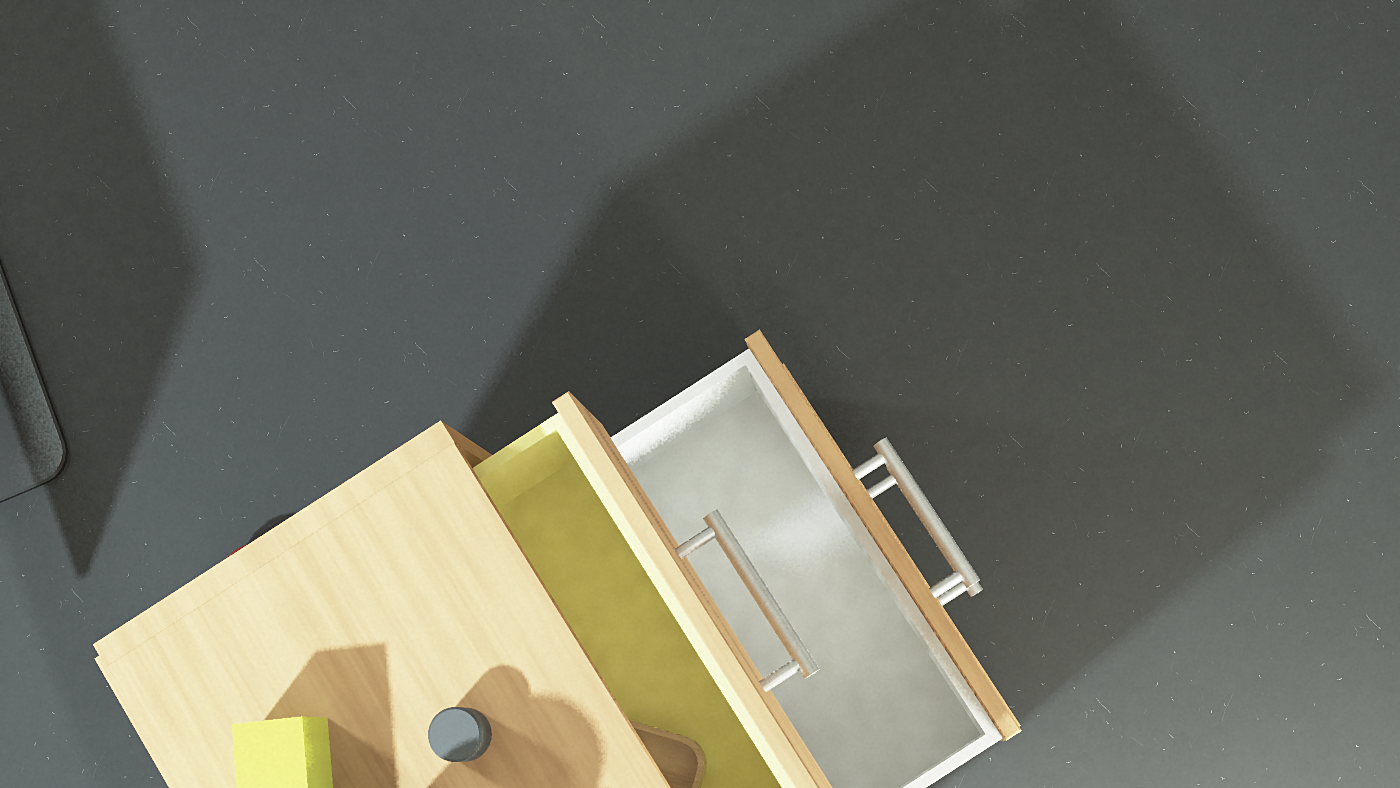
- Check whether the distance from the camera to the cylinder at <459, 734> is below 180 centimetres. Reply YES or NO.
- YES
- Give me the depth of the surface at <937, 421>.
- About 189 centimetres.
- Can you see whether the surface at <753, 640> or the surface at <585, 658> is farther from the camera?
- The surface at <753, 640> is further.
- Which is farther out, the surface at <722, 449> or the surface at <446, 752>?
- The surface at <722, 449> is further.
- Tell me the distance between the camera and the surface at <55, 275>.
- Roughly 197 centimetres.
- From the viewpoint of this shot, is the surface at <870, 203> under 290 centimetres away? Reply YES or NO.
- YES
